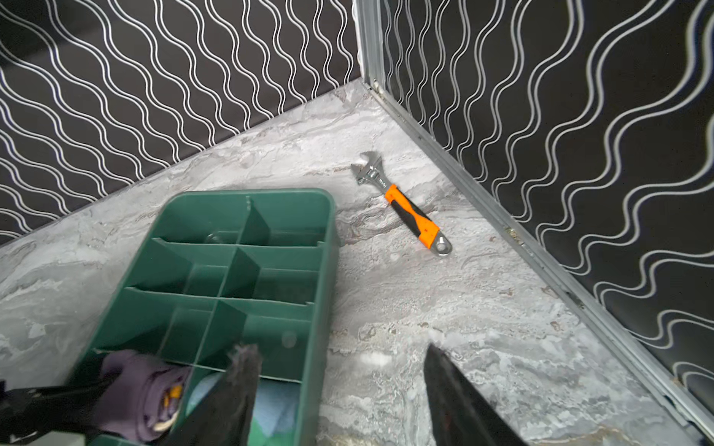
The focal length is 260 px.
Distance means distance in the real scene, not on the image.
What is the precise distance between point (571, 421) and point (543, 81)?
28.3 centimetres

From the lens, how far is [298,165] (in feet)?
1.415

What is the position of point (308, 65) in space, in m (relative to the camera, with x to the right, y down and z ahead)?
(-0.099, -0.295, 0.502)

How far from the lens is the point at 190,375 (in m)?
0.226

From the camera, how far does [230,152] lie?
478mm

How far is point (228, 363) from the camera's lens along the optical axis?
0.272 m

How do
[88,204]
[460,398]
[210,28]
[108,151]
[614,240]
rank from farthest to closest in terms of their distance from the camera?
[88,204] → [108,151] → [210,28] → [614,240] → [460,398]

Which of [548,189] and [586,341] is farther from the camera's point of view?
[548,189]

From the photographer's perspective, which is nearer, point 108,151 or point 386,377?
point 386,377

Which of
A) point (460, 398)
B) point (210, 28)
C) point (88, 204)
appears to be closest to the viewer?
point (460, 398)

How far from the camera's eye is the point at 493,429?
0.209 ft

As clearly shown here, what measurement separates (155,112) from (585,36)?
601 mm

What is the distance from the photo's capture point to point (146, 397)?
8.19 inches

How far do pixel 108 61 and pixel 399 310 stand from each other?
557 mm

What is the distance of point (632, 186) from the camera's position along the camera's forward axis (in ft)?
0.733

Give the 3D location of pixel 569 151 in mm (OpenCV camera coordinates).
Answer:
(202, -65, 257)

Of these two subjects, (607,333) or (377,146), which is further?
(377,146)

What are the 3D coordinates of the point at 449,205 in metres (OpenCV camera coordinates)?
(0.122, -0.022, 0.352)

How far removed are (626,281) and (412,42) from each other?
0.394 m

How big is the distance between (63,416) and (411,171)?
0.424m

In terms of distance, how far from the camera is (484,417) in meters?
0.067

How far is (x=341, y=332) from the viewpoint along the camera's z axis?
28.9 cm

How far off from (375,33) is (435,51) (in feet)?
0.585
